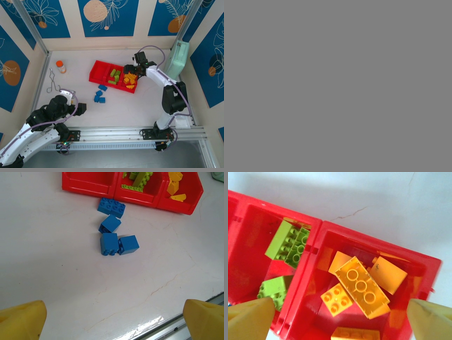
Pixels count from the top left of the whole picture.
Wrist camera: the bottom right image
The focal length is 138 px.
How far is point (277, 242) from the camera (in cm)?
21.8
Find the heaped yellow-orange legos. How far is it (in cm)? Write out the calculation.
Location: (361, 285)
Opposite edges: (344, 264), (378, 308)
Apparent span = sqrt((378 - 344)^2 + (308 - 264)^2) = 56 px
Actual span: about 6.4 cm
Depth = focal length * actual span / apparent span = 138 * 6.4 / 56 = 15.8 cm
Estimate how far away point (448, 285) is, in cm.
18.0
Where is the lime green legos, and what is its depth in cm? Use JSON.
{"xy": [286, 242], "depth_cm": 22.0}
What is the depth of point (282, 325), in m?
0.152
